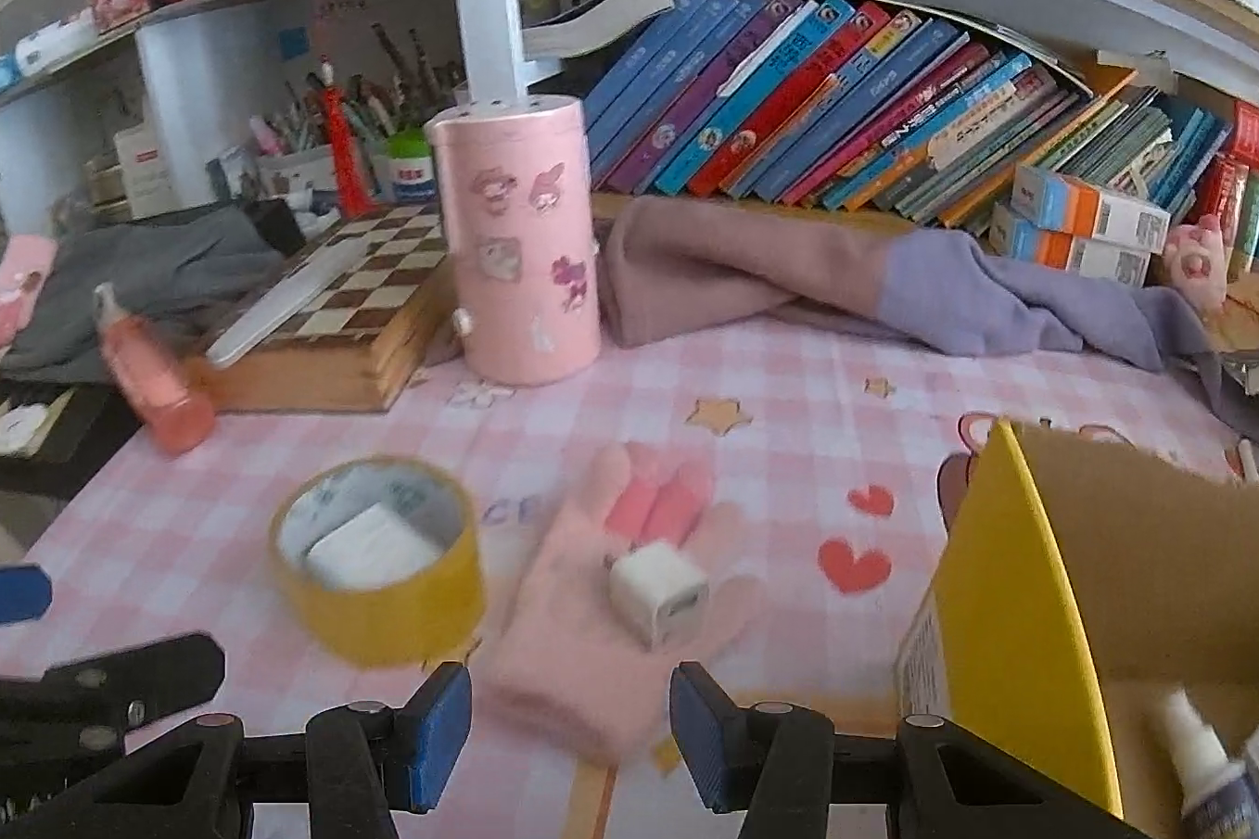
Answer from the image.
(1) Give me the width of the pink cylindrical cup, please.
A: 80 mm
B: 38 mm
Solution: A: 80 mm
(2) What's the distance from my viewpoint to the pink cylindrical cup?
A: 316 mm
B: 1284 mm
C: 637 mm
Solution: A: 316 mm
